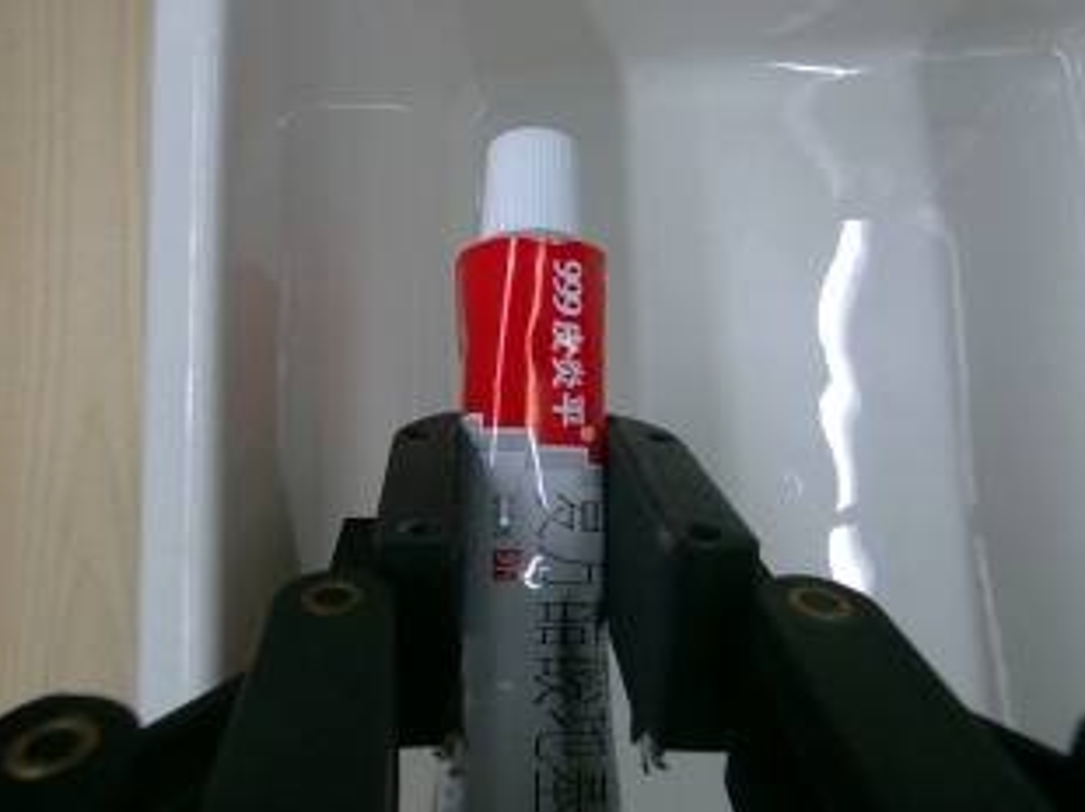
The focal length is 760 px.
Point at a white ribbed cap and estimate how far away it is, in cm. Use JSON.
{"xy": [530, 201], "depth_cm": 11.8}
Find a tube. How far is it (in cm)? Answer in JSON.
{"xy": [530, 778], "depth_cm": 8.6}
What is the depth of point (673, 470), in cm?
8.8
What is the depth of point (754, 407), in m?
0.186
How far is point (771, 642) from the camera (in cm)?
6.7
